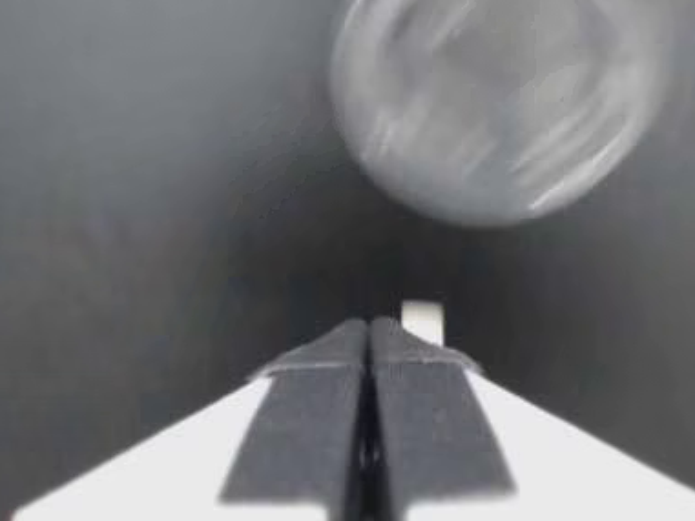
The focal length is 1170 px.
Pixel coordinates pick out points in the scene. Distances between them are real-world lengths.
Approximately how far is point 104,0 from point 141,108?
1.30 inches

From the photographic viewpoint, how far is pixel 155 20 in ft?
0.931

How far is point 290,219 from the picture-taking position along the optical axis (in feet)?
0.852

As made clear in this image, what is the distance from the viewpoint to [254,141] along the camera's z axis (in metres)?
0.269

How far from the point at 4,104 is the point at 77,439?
8.5 cm

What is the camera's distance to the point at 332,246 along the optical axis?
0.842 feet

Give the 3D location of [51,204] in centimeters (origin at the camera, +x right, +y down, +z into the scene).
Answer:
(-6.6, -1.2, 26.1)

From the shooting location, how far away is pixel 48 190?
26.3 cm

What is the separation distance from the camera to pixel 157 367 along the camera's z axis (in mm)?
244

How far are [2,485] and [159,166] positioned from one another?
0.258 feet

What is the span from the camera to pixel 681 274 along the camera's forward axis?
254 millimetres

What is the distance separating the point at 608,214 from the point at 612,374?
3.9cm

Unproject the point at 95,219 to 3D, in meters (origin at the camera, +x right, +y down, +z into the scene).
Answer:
(-0.056, -0.009, 0.259)

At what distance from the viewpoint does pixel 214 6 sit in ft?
0.939

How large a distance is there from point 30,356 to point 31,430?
1.7 cm

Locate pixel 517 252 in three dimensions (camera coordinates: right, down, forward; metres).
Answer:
(0.037, -0.002, 0.256)

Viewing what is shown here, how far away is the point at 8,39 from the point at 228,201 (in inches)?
2.76

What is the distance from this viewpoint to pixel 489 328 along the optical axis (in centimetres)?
24.8
